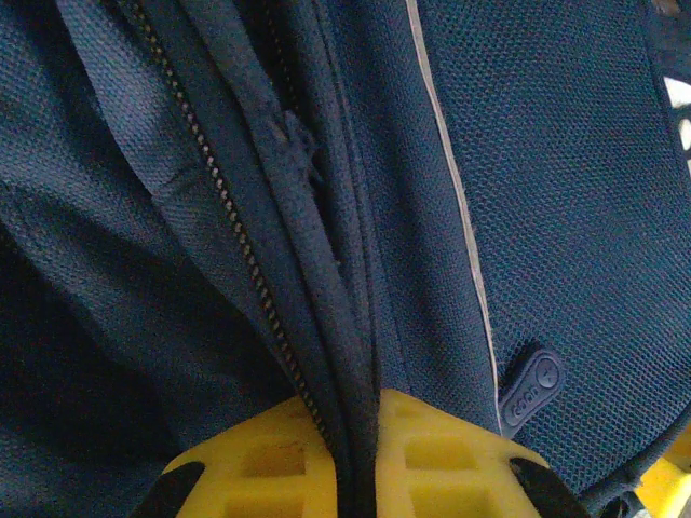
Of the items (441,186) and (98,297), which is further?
(441,186)

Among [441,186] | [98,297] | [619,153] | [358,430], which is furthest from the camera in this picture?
[619,153]

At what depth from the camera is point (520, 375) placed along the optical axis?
129 millimetres

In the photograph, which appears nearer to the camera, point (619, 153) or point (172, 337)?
point (172, 337)

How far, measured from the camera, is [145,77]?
0.249 feet

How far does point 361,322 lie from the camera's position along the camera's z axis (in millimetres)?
77

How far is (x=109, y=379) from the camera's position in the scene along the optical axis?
0.327ft

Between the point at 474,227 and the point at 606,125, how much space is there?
75 millimetres

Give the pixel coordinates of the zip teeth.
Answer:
(240, 236)

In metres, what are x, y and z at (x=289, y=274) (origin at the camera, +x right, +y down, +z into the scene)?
(-0.010, 0.002, 0.069)

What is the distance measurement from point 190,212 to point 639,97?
6.60 inches

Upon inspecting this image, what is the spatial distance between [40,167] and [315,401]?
72 mm

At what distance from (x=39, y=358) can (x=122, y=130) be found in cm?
5.4

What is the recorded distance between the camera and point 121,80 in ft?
0.254

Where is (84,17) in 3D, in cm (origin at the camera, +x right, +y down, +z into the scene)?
(-4.7, -4.3, 7.4)

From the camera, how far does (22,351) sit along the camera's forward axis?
0.090 metres

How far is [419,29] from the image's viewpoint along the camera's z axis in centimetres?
11.2

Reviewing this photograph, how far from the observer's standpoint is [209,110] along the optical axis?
66 millimetres
